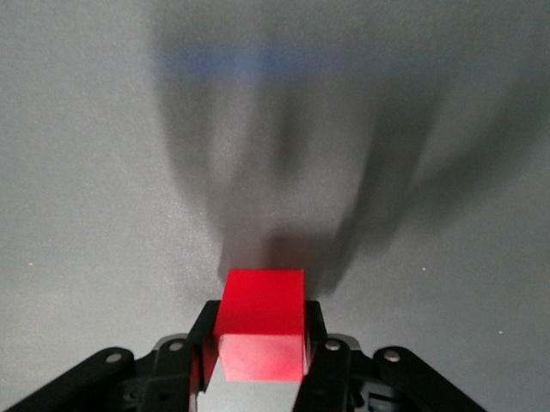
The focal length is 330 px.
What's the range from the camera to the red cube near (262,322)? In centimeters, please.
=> 13.2 centimeters or so.
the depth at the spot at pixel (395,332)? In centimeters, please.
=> About 17.7 centimeters from the camera.
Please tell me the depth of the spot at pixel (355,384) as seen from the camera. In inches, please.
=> About 4.1 inches.
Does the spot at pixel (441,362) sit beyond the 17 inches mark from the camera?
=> no
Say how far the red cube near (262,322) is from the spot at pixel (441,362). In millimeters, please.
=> It's about 124 millimeters.
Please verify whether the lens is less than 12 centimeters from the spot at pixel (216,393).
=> no
